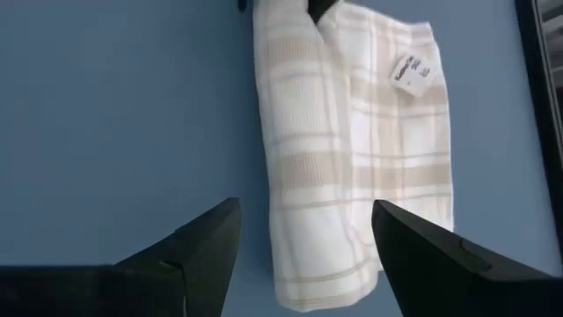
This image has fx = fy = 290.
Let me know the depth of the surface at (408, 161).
28.0 centimeters
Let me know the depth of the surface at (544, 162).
40.8 centimeters
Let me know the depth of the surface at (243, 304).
20.1 centimeters
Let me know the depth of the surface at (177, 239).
7.0 centimeters
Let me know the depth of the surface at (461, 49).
35.1 centimeters
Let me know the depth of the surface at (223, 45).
21.2 centimeters
